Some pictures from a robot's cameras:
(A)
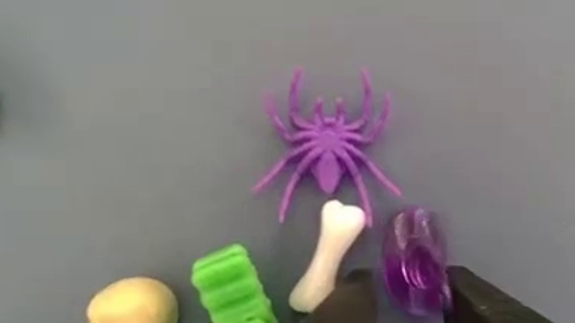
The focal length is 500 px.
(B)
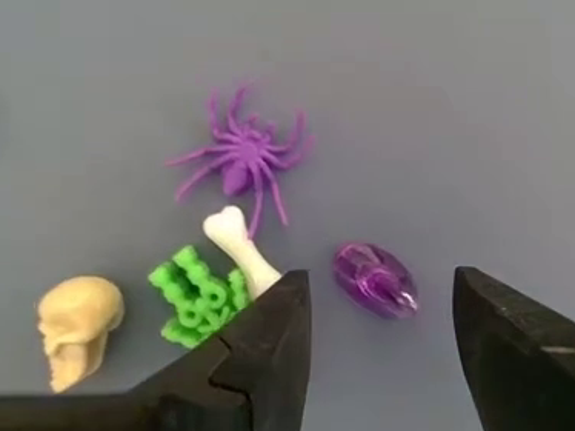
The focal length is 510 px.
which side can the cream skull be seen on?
left
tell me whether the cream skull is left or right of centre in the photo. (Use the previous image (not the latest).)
left
